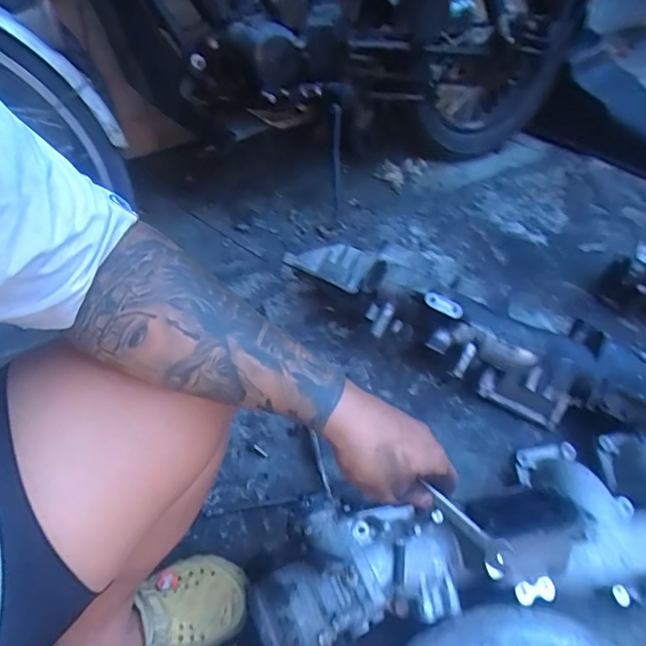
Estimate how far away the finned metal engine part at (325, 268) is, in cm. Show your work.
Opposite edges: (285, 253), (360, 287)
Actual size ≈ 16.4 cm
Apparent size = √((360 − 285)² + (287 − 253)²) = 82 px
Focal length ≈ 480 px
Depth = focal length × actual size ÷ apparent size = 480 × 16.4 ÷ 82 = 96.0 cm
